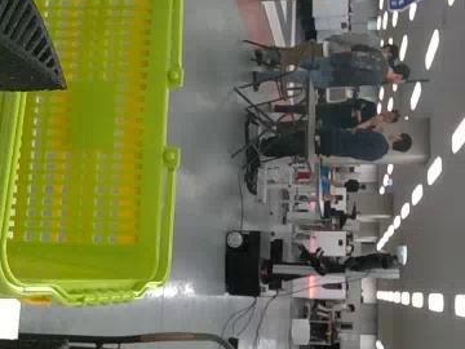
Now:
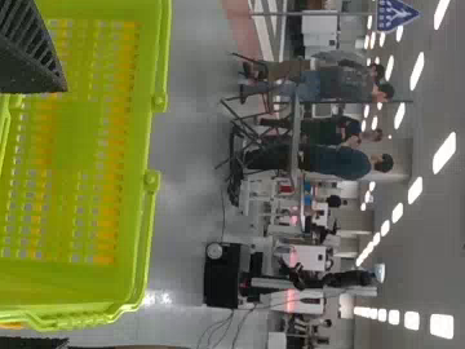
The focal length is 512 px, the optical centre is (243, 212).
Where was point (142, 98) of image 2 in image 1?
[158, 74]
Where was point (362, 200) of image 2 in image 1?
[380, 184]
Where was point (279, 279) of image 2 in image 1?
[300, 265]
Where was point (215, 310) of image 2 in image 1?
[237, 299]
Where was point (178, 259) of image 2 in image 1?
[199, 248]
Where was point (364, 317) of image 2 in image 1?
[387, 301]
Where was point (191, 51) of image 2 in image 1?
[203, 39]
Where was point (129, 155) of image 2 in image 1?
[148, 132]
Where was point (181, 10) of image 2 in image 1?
out of view
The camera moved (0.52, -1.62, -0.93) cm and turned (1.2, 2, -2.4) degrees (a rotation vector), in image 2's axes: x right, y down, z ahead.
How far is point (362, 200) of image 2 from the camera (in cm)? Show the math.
In image 1: (380, 184)
Lens distortion: small
Corrected for the turn = (380, 184) rotated by (-1.2, -2, 2.4) degrees = (362, 200)
Shift in x = 362 − 362 = 0 px, too small to triangulate
Estimated depth ≈ 960.4 cm
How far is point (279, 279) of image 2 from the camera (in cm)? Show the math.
In image 1: (300, 265)
Lens distortion: small
Corrected for the turn = (300, 265) rotated by (-1.2, -2, 2.4) degrees = (280, 278)
Shift in x = 280 − 279 = 1 px, too small to triangulate
Estimated depth ≈ 469.1 cm
